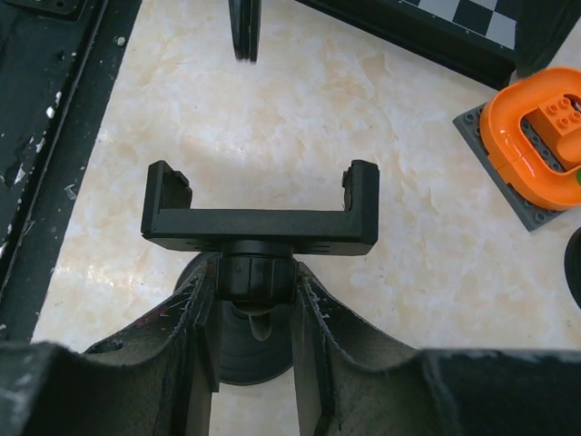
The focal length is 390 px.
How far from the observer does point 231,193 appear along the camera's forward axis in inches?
13.40

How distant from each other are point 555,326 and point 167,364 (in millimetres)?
392

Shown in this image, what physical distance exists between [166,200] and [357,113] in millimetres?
298

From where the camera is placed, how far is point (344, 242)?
0.11 m

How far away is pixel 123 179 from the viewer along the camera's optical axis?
32.8 cm

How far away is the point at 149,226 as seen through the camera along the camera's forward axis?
0.379 feet

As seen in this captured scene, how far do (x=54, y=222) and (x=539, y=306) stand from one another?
424 millimetres

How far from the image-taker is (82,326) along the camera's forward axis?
289mm

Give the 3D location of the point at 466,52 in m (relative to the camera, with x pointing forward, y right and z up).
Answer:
(0.397, 0.173, 0.164)

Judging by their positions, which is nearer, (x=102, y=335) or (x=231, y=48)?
(x=102, y=335)

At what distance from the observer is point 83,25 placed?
36.3cm

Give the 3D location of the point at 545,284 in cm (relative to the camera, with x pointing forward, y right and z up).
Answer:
(36.4, 22.9, -6.0)

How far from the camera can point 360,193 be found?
0.379 feet

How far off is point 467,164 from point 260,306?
1.086 ft

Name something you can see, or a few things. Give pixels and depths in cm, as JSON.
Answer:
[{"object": "phone stand", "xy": [260, 213], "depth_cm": 11.4}]

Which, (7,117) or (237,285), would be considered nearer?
(237,285)

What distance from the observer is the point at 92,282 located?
0.983ft

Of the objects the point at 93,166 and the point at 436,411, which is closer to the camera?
the point at 436,411
